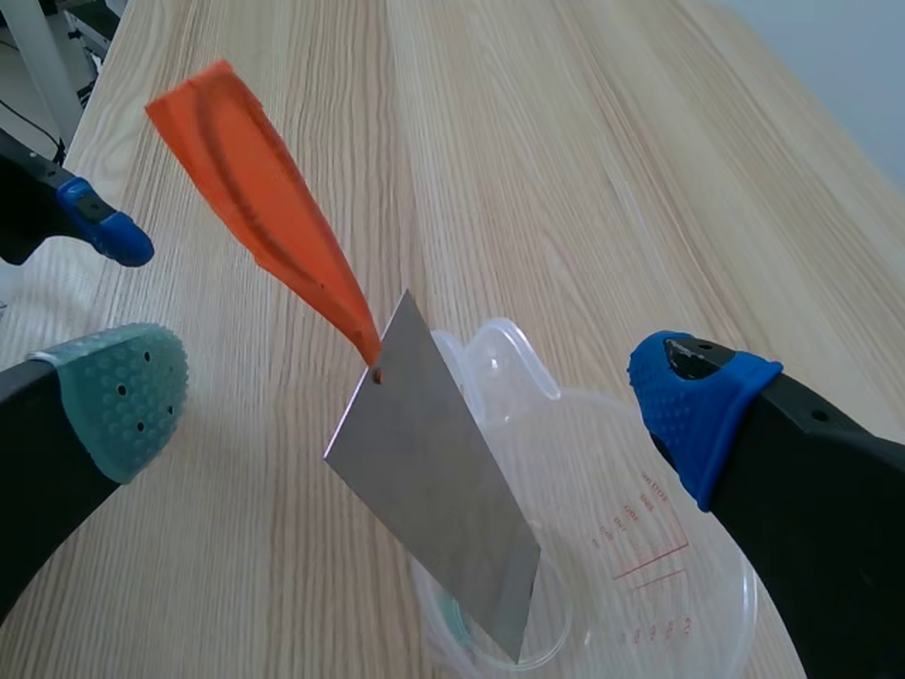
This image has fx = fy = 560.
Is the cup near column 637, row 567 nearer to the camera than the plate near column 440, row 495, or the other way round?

The plate.

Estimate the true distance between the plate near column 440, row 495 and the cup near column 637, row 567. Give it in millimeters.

94 mm.

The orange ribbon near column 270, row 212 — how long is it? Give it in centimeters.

6.0 cm.

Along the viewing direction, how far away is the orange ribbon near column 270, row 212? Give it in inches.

3.6 in.

